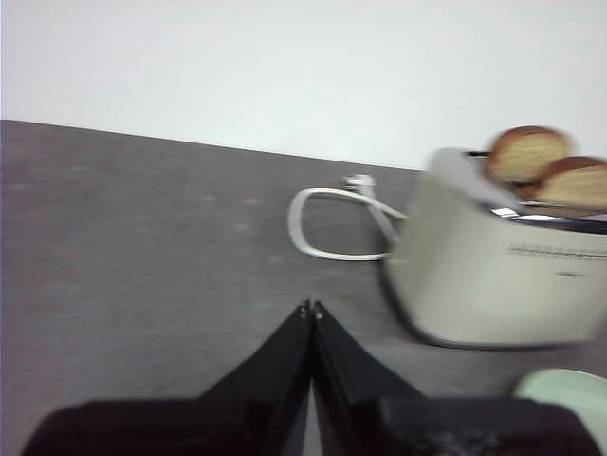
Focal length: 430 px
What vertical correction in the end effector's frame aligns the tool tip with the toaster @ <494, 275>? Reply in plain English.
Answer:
The up/down move of the end effector in its own frame that lines it up with the toaster @ <494, 275> is 0.113 meters down.
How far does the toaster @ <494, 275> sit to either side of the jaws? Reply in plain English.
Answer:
The side offset from the fingertips to the toaster @ <494, 275> works out to 0.175 meters right.
